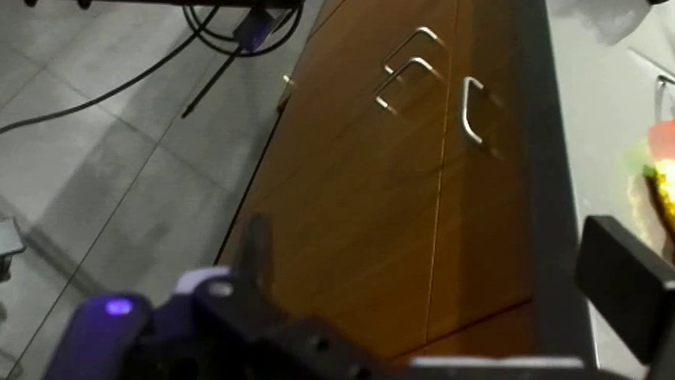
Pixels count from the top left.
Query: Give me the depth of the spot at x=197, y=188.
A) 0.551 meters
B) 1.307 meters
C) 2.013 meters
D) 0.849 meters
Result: B
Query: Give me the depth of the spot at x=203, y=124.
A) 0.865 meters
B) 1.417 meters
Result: B
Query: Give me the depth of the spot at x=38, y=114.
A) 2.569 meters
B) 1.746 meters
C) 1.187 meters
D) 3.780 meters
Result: C
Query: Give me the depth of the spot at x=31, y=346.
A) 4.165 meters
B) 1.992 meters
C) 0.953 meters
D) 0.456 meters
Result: C
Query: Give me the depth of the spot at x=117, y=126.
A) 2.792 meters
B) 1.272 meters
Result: B
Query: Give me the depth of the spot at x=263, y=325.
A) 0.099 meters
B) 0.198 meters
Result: A
